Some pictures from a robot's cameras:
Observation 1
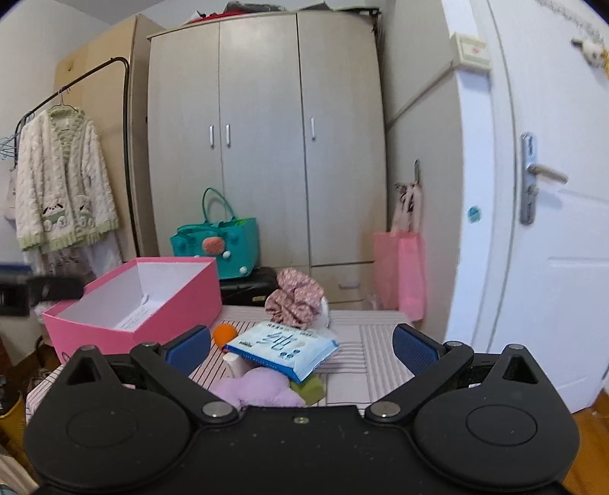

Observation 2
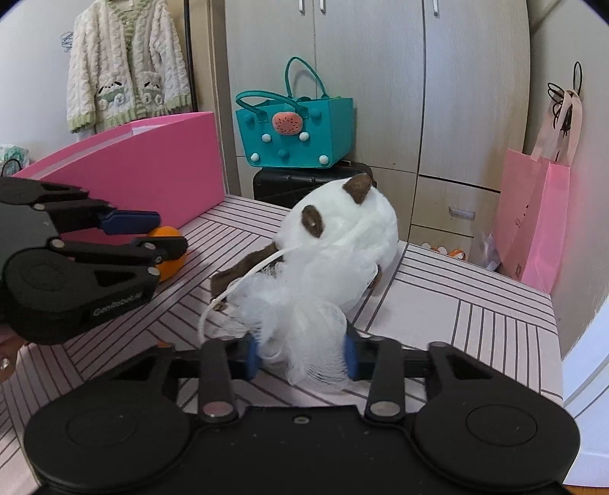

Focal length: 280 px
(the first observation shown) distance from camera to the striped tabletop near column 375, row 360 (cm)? Approx. 39.2 cm.
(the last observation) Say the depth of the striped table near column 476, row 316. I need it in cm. Approx. 17.3 cm.
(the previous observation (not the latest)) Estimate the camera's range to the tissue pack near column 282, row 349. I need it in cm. Approx. 33.1 cm.
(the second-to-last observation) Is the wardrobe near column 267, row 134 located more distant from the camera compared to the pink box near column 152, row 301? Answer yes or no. Yes.
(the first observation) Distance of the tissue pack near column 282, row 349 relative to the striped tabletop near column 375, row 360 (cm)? Approx. 15.1 cm.
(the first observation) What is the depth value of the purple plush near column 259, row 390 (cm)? Approx. 28.9 cm.
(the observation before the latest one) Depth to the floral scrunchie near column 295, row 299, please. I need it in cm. Approx. 39.7 cm.
